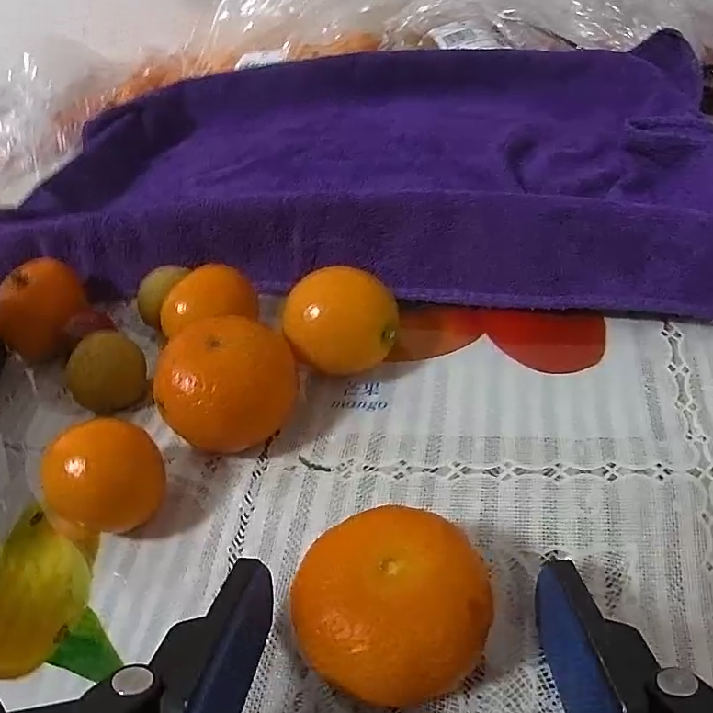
How wide should I open the fingers to get around the mandarin seen at (389,592)?
=> 3.9cm
How far is the mandarin seen at (389,592) located from the purple towel seen at (470,177)?
=> 20.0cm
the depth at the purple towel seen at (470,177)?
=> 23.6cm
Checking: how far is the mandarin seen at (389,592) from my camera right now?
=> 9.9cm
